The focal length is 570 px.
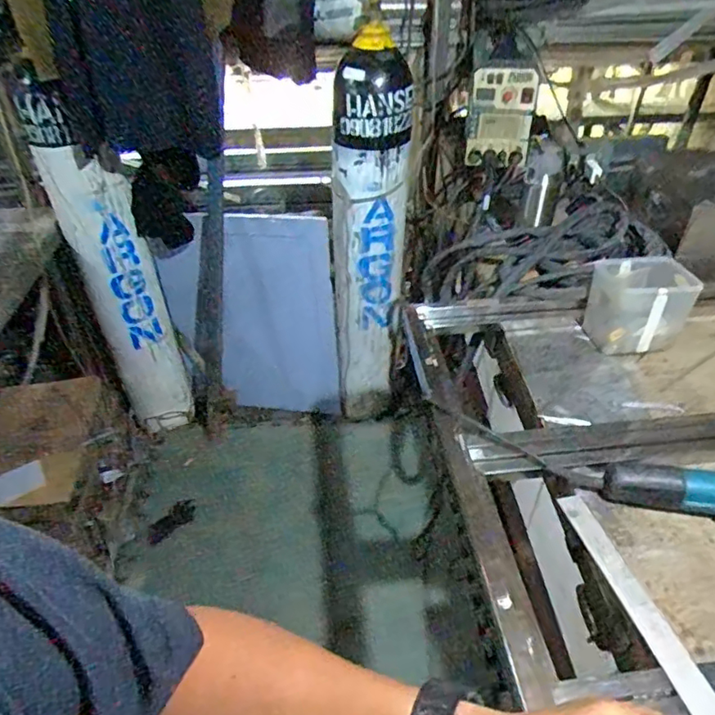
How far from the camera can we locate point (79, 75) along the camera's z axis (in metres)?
1.34

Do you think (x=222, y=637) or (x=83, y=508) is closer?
(x=222, y=637)

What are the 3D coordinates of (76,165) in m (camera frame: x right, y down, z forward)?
(-0.729, -0.498, 1.484)

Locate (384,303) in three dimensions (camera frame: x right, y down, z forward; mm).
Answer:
(82, -166, 1774)

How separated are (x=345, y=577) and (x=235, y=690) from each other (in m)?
1.39

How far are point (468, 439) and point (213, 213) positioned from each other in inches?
48.03

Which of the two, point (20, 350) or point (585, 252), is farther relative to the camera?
point (20, 350)

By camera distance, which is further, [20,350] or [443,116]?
[20,350]

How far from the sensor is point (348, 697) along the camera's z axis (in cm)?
32.9

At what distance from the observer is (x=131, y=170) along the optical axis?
1.66 m

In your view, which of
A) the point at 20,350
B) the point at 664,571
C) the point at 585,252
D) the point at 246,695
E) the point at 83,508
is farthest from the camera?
the point at 20,350

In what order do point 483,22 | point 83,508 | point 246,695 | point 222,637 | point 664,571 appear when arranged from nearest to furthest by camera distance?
point 246,695, point 222,637, point 664,571, point 483,22, point 83,508

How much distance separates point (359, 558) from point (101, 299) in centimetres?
109.1

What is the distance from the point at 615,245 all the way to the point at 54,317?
5.420 ft

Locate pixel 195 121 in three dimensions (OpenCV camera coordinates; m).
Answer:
(-0.447, -0.649, 1.573)

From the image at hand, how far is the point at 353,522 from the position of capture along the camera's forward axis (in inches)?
70.30

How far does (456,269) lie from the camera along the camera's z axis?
141.6cm

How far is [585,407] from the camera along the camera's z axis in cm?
105.3

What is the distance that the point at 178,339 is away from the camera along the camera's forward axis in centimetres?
188.7

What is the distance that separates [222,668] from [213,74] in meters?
1.54

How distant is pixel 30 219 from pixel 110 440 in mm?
750

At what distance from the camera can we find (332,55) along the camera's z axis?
153.2 centimetres

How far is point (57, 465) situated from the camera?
1.87 metres
